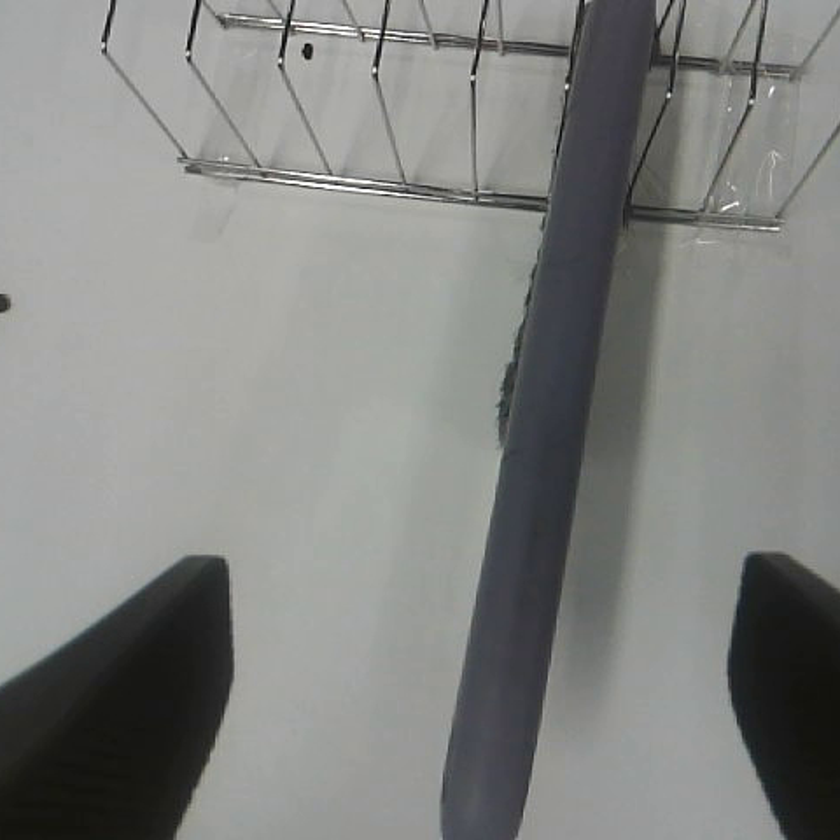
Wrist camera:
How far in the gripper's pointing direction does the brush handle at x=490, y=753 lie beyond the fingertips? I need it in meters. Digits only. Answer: 0.116
